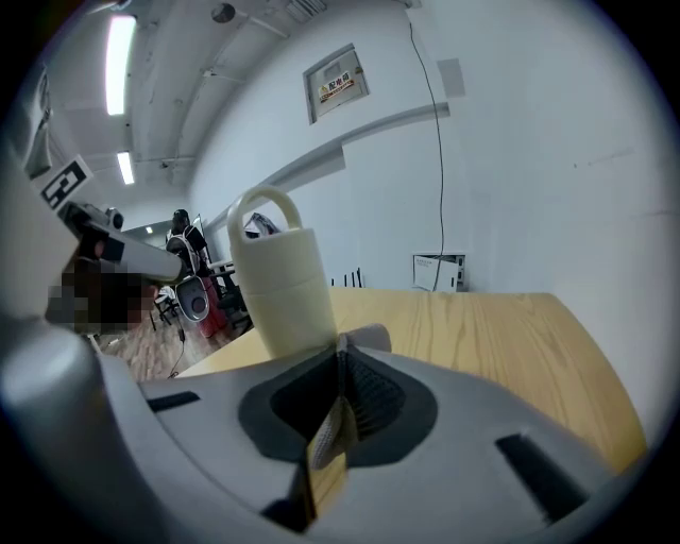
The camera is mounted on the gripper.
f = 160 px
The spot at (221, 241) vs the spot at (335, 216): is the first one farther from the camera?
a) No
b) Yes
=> b
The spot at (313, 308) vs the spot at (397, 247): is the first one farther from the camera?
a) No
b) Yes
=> a
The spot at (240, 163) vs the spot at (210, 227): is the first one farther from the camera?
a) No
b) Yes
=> a
